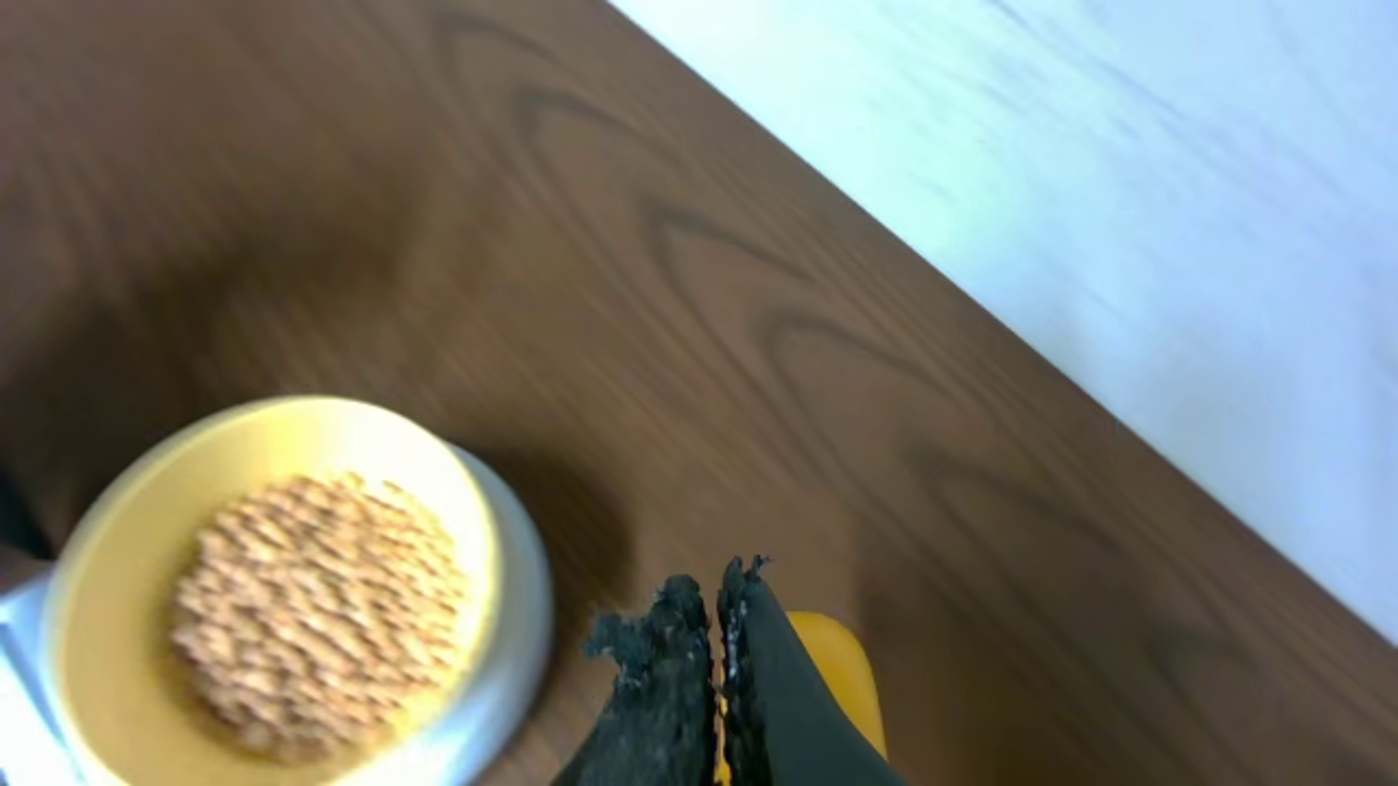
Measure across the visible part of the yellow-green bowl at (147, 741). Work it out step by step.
Actual size ≈ 12.4 cm
Opposite edges: (53, 591), (499, 591)
Apparent size = 499 − 53 = 446 px
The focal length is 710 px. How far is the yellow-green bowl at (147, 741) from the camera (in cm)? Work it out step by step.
Depth = focal length × actual size / apparent size = 710 × 12.4 / 446 = 19.7 cm
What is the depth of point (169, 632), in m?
0.223
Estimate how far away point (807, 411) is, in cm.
35.9
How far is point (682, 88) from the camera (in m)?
0.451
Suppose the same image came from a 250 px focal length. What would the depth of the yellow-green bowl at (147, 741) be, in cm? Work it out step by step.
Depth = focal length × actual size / apparent size = 250 × 12.4 / 446 = 7.0 cm
